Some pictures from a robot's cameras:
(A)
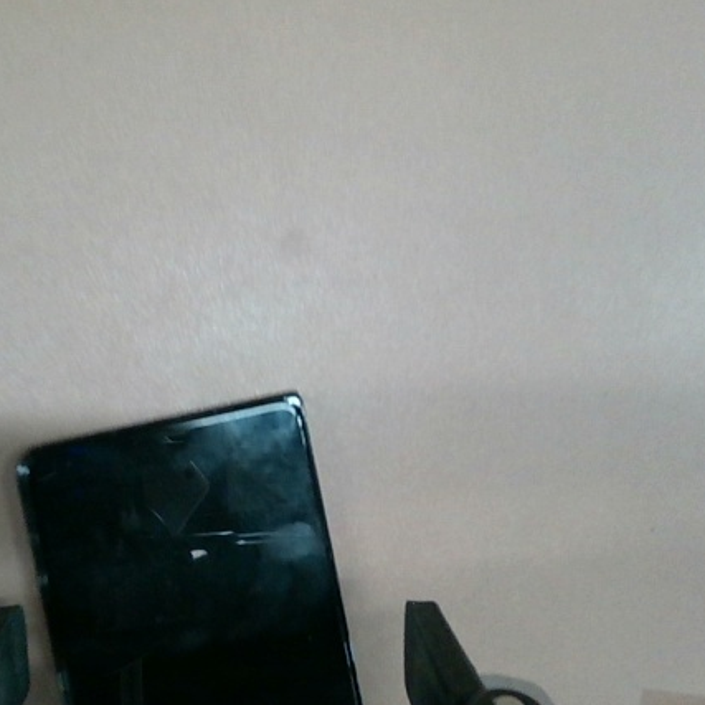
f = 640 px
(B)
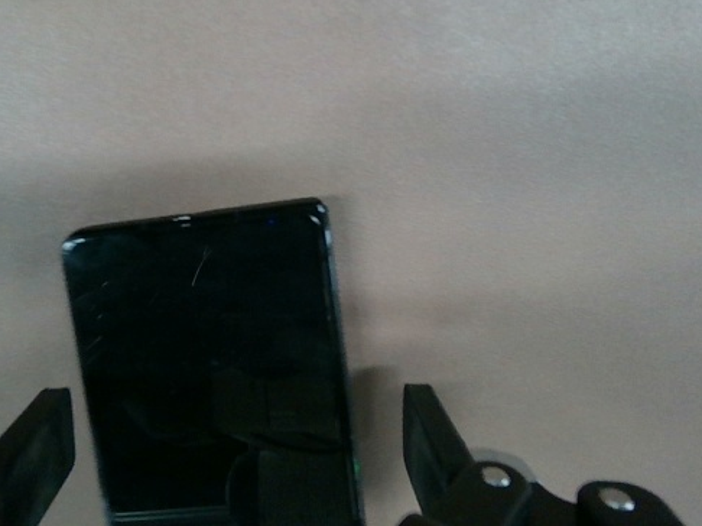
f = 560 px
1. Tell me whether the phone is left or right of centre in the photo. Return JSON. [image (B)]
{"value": "left"}
